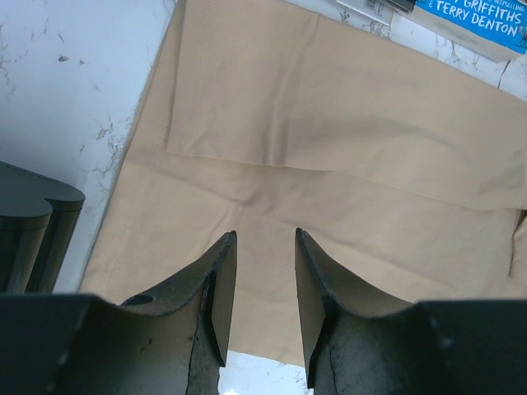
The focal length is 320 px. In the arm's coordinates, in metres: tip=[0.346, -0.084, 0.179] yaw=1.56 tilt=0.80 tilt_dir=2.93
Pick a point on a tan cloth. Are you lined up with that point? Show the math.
Tan cloth: pixel (420, 247)
Spot straight below the gripper: (233, 202)
Error right in the picture: about 0.205 m
Error up in the picture: about -0.056 m
Picture right, in the arm's axes = (cos(yaw), sin(yaw)) = (cos(1.56), sin(1.56)) = (0.011, 1.000)
Picture up, in the arm's axes = (-sin(yaw), cos(yaw)) = (-1.000, 0.011)
Move = error right * picture right + error up * picture up = 0.205 * (0.011, 1.000) + (-0.056) * (-1.000, 0.011) = (0.058, 0.204) m
Goal = tip + move = (0.346, -0.084) + (0.058, 0.204) = (0.404, 0.120) m
Distance to move = sqrt(0.058^2 + 0.204^2) = 0.212 m
Lined up (within 0.02 m)? 0.212 >= 0.02, so no
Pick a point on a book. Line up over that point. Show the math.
Book: pixel (487, 26)
Spot straight below the gripper: (233, 202)
Error right in the picture: about 0.243 m
Error up in the picture: about 0.167 m
Picture right, in the arm's axes = (cos(yaw), sin(yaw)) = (cos(1.56), sin(1.56)) = (0.011, 1.000)
Picture up, in the arm's axes = (-sin(yaw), cos(yaw)) = (-1.000, 0.011)
Move = error right * picture right + error up * picture up = 0.243 * (0.011, 1.000) + 0.167 * (-1.000, 0.011) = (-0.164, 0.245) m
Goal = tip + move = (0.346, -0.084) + (-0.164, 0.245) = (0.182, 0.161) m
Distance to move = sqrt((-0.164)^2 + 0.245^2) = 0.295 m
Lined up already (within 0.02 m)? 0.295 >= 0.02, so no
